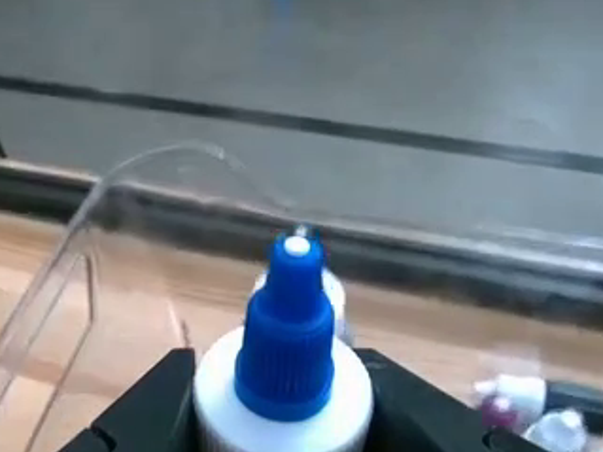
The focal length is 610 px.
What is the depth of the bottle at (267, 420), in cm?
8.3
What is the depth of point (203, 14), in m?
2.447
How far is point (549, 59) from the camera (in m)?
2.087
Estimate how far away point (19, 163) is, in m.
0.374
